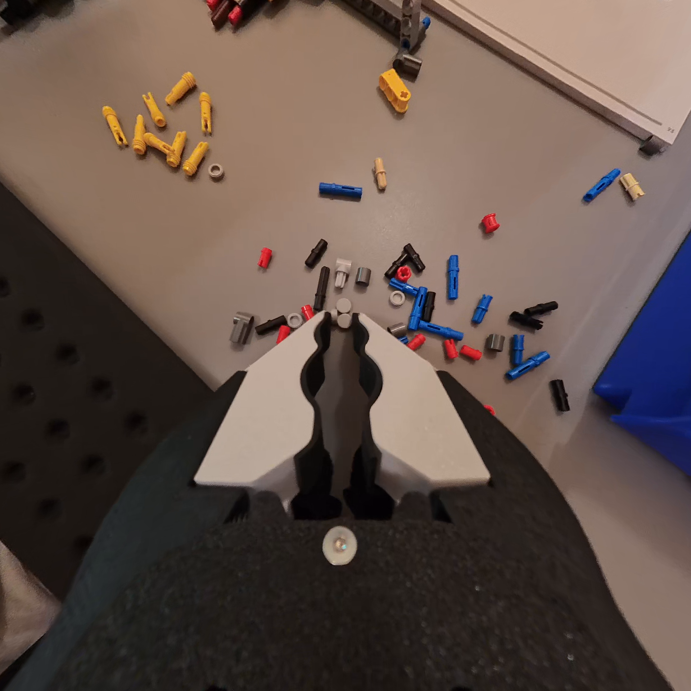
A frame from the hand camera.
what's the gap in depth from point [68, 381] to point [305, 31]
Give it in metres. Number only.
0.048
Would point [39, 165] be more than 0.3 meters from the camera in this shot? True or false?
false
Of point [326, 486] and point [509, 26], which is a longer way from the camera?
point [509, 26]
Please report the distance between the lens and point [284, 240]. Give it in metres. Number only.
0.159
